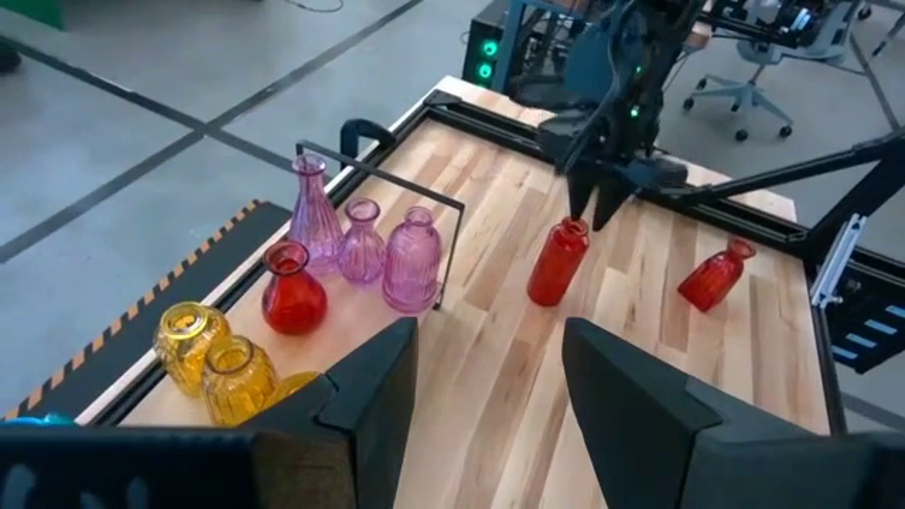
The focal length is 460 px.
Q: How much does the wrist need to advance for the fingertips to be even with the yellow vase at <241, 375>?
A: 208 mm
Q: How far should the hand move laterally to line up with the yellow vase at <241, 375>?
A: 179 mm left
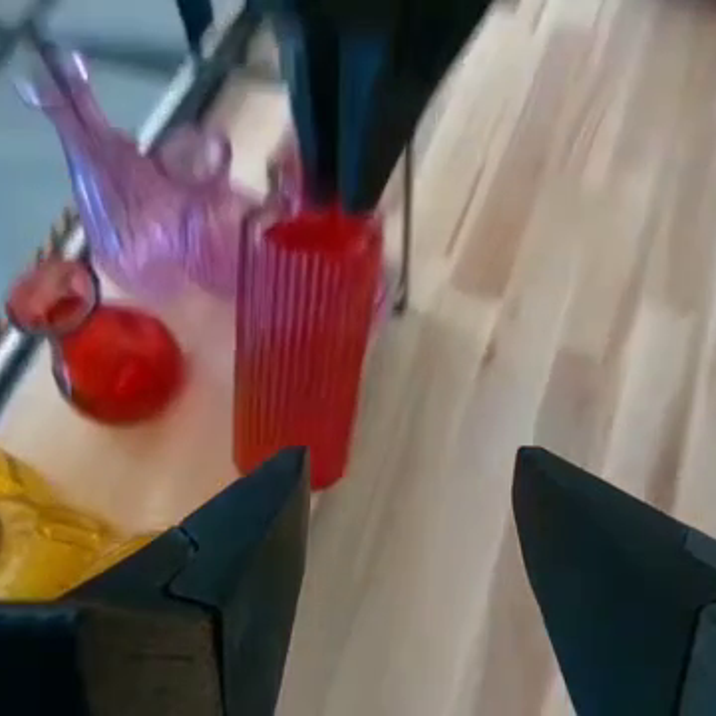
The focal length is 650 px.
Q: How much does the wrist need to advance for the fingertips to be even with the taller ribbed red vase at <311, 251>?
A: 127 mm
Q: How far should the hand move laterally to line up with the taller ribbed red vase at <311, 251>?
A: 28 mm left
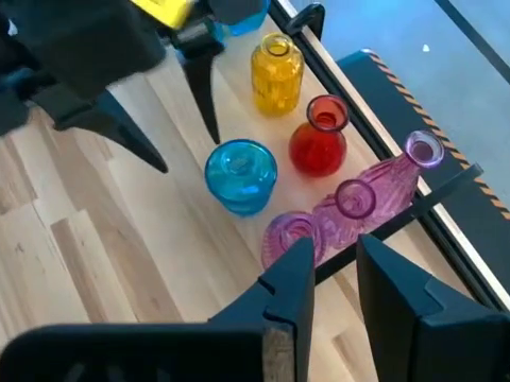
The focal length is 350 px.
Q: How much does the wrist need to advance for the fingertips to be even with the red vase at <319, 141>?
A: 268 mm
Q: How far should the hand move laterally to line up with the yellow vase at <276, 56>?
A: 41 mm left
